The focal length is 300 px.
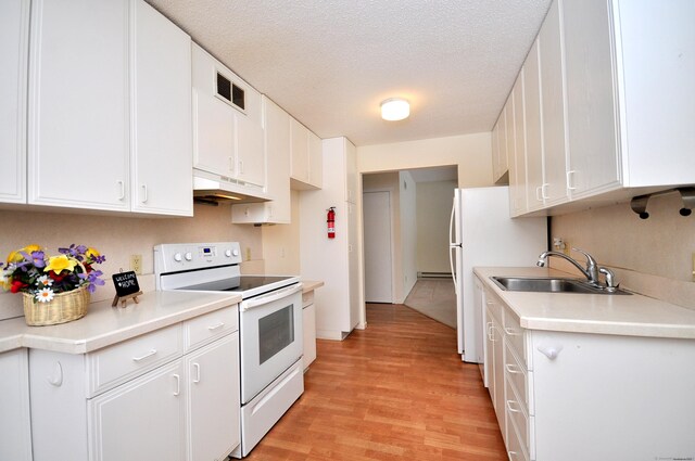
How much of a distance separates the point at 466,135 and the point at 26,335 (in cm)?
379

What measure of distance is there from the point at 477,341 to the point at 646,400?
1.77m

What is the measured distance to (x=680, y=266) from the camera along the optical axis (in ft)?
3.94

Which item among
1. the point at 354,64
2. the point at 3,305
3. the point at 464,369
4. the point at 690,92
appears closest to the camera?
the point at 690,92

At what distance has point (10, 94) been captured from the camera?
100 cm

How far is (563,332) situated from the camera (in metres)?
1.07

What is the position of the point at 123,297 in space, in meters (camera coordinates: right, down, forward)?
(-1.04, 0.31, 1.38)

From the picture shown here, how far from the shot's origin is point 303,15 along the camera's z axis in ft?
5.20

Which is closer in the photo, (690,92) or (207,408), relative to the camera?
(690,92)

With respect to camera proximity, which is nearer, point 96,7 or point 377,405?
point 96,7

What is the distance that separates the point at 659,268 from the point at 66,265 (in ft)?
7.97

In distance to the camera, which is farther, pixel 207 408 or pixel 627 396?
pixel 207 408

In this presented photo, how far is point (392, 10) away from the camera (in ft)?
5.10

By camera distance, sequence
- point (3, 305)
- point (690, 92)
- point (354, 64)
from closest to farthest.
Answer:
1. point (690, 92)
2. point (3, 305)
3. point (354, 64)

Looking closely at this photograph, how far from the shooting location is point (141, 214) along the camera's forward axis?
4.98 feet

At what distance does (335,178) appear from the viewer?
3529 mm

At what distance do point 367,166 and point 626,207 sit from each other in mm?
2685

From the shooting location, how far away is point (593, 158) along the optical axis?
3.73 feet

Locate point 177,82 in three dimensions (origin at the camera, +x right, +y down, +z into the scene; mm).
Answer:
(-928, -807, 1637)

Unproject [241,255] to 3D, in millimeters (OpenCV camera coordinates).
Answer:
(-927, 219, 2623)

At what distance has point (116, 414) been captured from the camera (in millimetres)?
1037

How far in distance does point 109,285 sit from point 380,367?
215 cm

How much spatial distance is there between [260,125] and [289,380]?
6.37 ft
